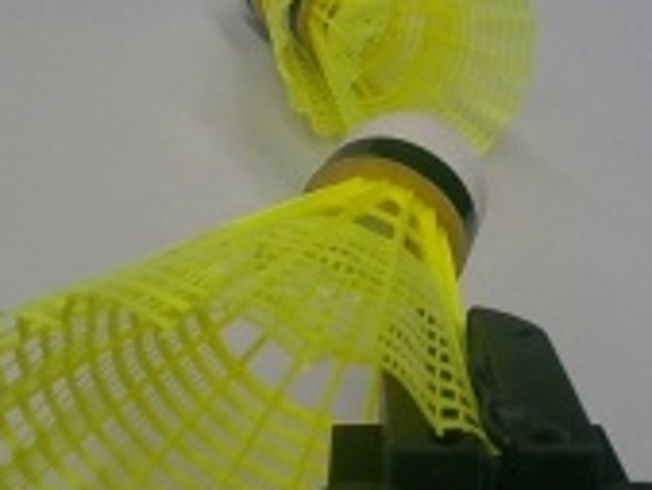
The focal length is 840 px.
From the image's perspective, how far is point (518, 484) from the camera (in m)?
0.076

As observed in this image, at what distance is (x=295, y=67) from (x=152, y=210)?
62 millimetres

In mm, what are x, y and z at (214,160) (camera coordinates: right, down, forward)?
(-31, -23, 240)

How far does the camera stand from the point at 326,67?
0.243 meters

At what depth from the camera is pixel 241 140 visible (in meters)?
0.249

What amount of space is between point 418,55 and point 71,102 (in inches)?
4.07

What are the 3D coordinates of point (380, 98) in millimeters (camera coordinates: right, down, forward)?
(17, -44, 260)

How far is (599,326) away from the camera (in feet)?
0.705

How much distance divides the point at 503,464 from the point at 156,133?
0.187 m

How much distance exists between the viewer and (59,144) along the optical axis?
235mm

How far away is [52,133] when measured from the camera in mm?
237

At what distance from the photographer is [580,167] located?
26.6cm

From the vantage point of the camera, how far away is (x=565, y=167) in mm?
265

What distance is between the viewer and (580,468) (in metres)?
0.076

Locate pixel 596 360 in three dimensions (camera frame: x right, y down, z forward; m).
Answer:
(0.068, 0.029, 0.205)
